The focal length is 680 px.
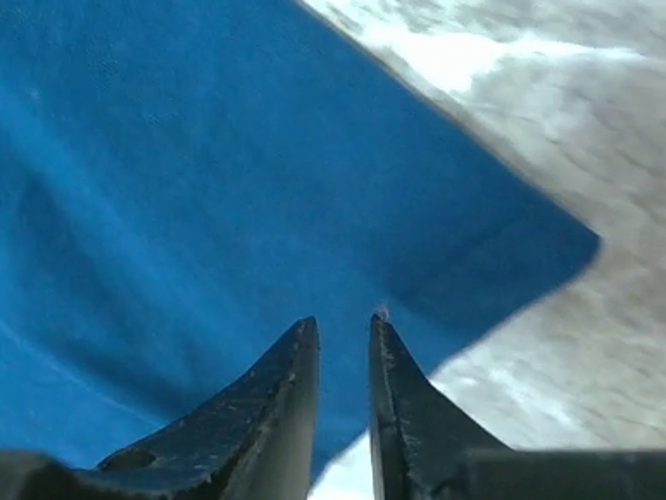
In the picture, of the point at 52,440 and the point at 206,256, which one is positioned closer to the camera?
the point at 206,256

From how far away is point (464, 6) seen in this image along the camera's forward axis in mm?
138

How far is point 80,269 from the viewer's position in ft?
0.59

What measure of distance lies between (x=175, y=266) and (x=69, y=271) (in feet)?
0.09

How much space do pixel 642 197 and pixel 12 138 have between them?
0.15m

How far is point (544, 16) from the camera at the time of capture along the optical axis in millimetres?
139

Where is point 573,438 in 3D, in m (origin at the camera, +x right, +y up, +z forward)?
(0.080, -0.063, 0.222)

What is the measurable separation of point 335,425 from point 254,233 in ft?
0.25

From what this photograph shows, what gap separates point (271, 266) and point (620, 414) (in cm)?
12.4

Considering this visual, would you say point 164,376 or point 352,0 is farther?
point 164,376

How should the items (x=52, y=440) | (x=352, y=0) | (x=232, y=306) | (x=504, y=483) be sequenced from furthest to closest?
(x=52, y=440)
(x=232, y=306)
(x=352, y=0)
(x=504, y=483)

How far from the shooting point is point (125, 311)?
0.19 meters

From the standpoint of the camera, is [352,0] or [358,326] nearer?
[352,0]

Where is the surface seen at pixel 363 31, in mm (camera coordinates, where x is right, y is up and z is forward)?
(6, 46, 143)

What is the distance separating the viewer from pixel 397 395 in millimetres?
99

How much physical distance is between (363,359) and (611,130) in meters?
0.09

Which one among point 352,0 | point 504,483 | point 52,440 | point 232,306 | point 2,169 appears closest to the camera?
point 504,483

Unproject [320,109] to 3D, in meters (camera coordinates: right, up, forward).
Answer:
(-0.003, 0.032, 0.154)

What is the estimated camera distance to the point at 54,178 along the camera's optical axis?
0.16 metres

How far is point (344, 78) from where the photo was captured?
5.88 inches

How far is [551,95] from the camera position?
0.15 metres

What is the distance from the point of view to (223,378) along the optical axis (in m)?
0.20

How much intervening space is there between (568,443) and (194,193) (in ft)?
0.49
